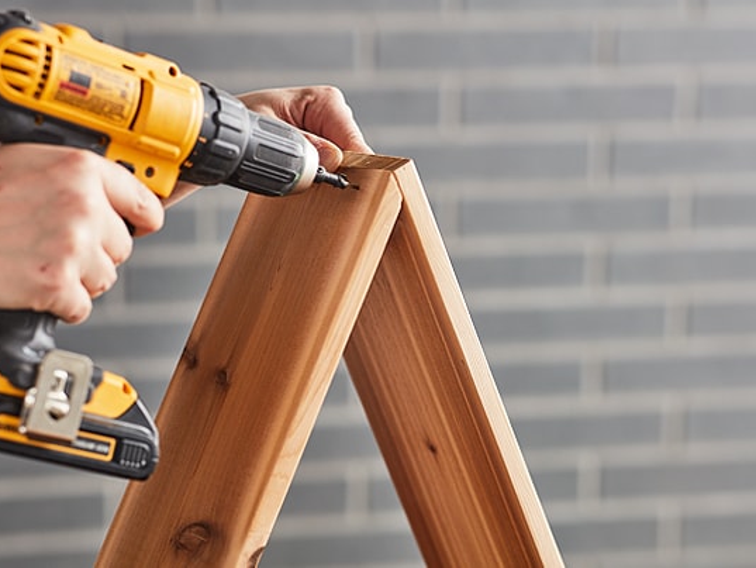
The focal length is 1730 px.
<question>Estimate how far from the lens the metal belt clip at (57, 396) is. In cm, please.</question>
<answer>81.9 centimetres</answer>
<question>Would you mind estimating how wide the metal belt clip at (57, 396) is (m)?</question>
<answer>0.026 metres</answer>
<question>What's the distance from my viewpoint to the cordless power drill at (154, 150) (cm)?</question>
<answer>84.5 centimetres</answer>
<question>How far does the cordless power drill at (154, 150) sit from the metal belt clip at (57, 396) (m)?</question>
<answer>0.129 metres</answer>
